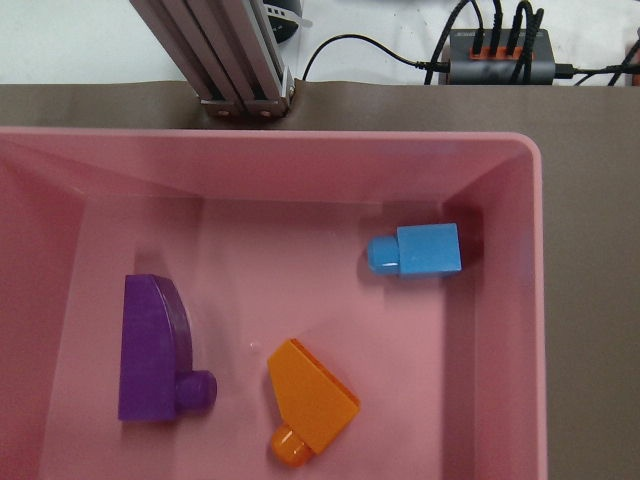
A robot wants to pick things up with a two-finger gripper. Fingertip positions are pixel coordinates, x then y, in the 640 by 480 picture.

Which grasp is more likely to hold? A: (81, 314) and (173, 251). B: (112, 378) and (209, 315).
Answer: B

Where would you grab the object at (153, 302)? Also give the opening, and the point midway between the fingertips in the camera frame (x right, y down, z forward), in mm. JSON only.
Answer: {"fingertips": [[113, 362], [217, 350]], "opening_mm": 77, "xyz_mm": [-110, 83, 327]}

